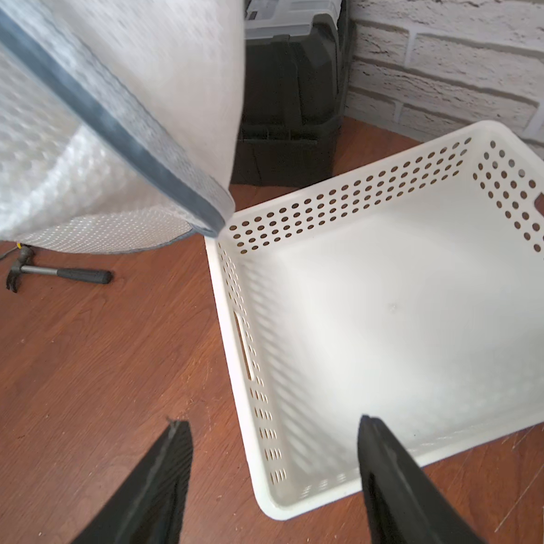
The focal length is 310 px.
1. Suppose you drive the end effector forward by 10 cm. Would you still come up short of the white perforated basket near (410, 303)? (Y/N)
Y
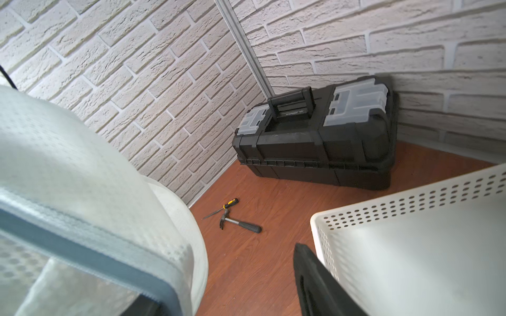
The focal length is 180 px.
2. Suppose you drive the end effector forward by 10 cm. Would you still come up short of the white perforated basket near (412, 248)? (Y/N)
Y
